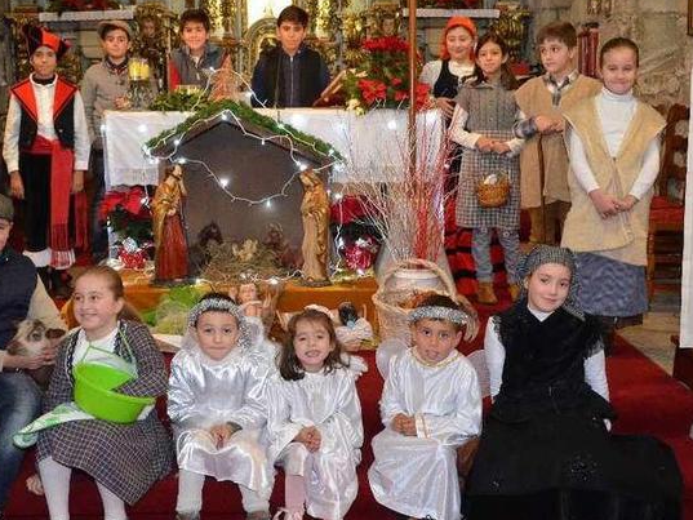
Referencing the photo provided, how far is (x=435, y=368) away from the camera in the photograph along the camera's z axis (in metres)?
3.99

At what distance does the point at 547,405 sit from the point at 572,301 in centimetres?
41

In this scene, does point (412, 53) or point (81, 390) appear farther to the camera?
point (412, 53)

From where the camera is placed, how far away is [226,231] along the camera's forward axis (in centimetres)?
602

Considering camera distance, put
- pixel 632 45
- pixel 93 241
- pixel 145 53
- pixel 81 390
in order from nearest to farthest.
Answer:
pixel 81 390, pixel 632 45, pixel 93 241, pixel 145 53

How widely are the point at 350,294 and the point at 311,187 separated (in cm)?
61

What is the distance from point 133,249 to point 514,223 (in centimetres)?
217

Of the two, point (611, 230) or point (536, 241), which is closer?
point (611, 230)

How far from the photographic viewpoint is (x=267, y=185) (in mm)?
5982

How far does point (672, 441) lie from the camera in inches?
178

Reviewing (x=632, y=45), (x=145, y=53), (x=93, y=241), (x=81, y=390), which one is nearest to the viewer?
(x=81, y=390)

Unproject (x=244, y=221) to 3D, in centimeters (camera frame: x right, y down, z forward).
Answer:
(-58, -22, 602)

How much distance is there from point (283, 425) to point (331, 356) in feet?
1.01

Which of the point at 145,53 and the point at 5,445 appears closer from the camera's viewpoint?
the point at 5,445

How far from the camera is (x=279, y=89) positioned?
6.75 metres

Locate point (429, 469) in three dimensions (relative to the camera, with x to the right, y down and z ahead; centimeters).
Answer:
(29, 75, 386)

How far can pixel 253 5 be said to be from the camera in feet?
37.5

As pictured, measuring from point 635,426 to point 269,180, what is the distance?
97.4 inches

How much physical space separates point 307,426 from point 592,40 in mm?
6416

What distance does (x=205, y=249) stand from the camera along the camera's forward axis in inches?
234

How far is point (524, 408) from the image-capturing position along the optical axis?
12.9 ft

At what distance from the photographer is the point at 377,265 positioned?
6.17 meters

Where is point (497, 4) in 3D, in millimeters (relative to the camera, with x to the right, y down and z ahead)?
(1646, -2793, 11726)
